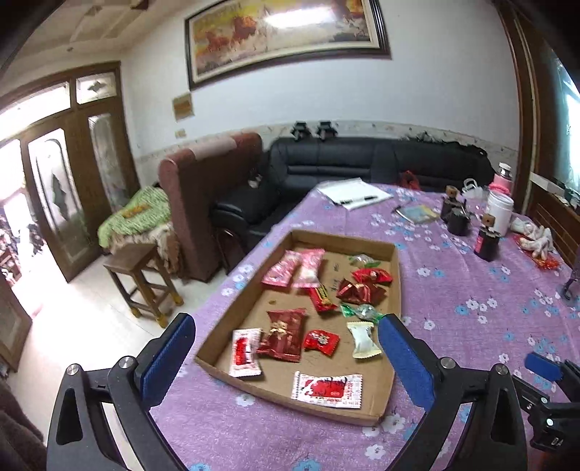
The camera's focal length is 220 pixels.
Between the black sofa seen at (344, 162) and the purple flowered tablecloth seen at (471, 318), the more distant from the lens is the black sofa.
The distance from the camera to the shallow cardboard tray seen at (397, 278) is 11.7 in.
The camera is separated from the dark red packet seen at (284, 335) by 9.9 in.
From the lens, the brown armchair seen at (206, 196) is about 52.4 in away.
